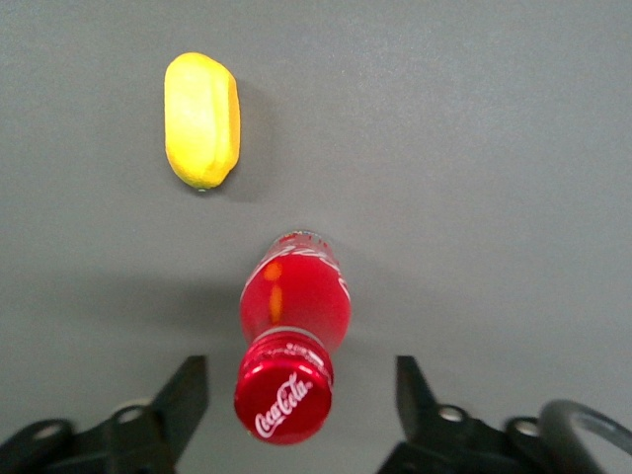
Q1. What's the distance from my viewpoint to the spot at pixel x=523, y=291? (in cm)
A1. 29.4 cm.

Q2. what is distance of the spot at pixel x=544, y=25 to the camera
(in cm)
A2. 26.4 cm.

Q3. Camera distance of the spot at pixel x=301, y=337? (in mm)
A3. 103 mm.

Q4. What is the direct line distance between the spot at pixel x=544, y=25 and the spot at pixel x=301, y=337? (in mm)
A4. 289 mm.

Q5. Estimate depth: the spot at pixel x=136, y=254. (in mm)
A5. 275 mm.

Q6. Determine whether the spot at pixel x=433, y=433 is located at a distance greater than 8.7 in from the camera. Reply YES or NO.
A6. NO.

